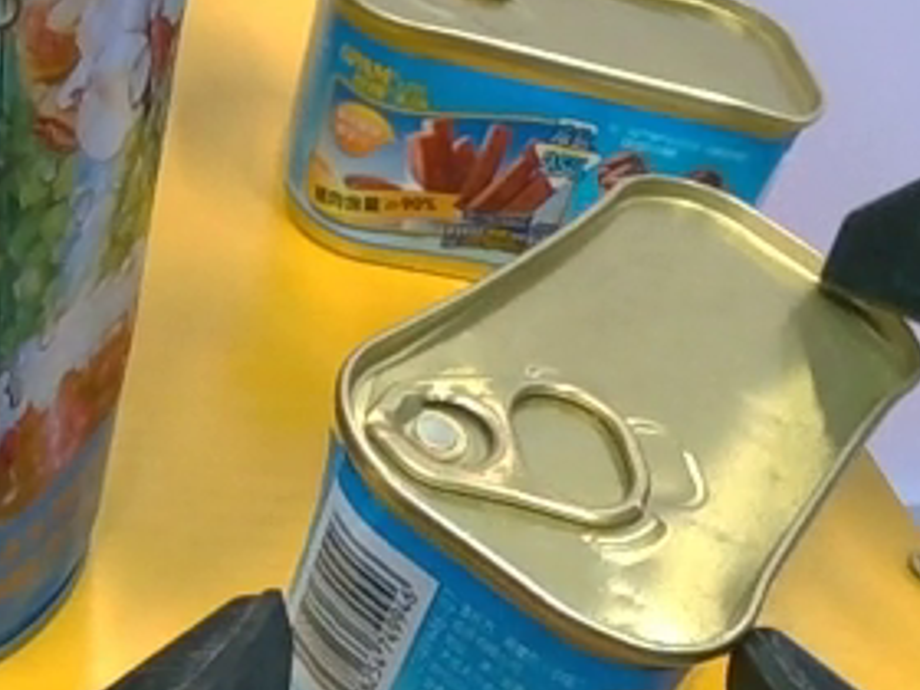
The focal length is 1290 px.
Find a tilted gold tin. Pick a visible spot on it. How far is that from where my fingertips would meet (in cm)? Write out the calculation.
Where the fingertips would meet: at (506, 644), depth ≈ 14.9 cm
Tilted gold tin: at (576, 491), depth ≈ 14.6 cm
Forward = object depth − fingertip depth = 14.6 − 14.9 = -0.3 cm
Right of the fingertips ≈ 0.8 cm
Down from the fingertips ≈ -1.8 cm
Straight-line distance = √(forward² + right² + down²) = √((-0.3)² + 0.8² + (-1.8)²) = 2.0 cm
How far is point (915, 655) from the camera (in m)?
0.225
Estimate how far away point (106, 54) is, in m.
0.114
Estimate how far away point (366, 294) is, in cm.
24.7
